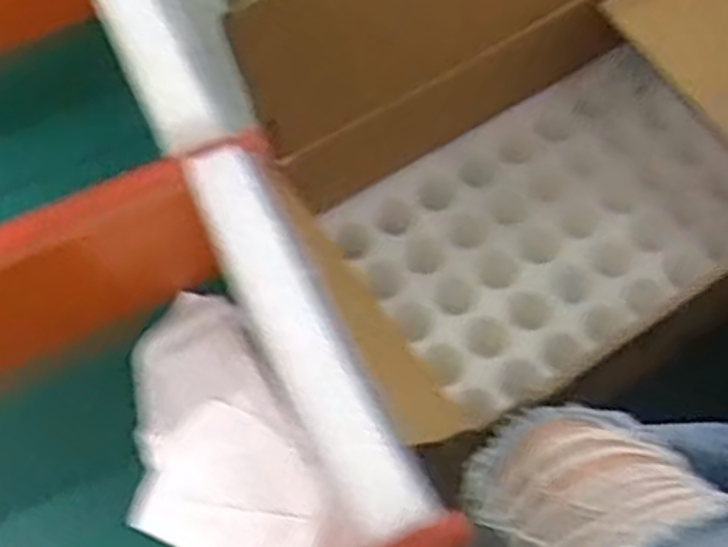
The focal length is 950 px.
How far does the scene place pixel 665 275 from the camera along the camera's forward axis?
2.936 feet

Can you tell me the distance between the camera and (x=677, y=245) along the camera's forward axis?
2.981 ft

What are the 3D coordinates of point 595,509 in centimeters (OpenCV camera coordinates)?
(11.8, 12.0, 47.3)

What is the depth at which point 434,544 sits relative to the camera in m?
0.323

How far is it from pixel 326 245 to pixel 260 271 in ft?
1.287

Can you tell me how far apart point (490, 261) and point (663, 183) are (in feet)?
0.640

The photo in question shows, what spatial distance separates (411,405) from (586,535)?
0.905 feet

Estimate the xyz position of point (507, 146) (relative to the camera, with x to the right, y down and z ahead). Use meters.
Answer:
(0.148, -0.130, 0.971)

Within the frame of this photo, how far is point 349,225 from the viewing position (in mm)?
907

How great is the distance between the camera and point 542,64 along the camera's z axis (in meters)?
0.967

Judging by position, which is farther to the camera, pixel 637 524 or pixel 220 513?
pixel 637 524

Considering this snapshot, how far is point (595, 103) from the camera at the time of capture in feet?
3.195

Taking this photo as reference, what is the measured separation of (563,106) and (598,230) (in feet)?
0.478

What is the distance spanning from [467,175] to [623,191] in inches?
6.16

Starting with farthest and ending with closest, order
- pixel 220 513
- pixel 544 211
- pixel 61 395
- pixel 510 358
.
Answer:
pixel 544 211
pixel 510 358
pixel 61 395
pixel 220 513

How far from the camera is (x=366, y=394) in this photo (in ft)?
1.093

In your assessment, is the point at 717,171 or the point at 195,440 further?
the point at 717,171

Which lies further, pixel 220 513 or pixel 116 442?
pixel 116 442

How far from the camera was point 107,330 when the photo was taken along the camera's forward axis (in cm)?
46.5

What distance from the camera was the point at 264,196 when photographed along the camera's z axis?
14.77 inches

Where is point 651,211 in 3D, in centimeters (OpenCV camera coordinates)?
(28.5, -6.1, 92.3)

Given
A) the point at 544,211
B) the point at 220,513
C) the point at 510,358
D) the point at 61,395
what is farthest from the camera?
the point at 544,211
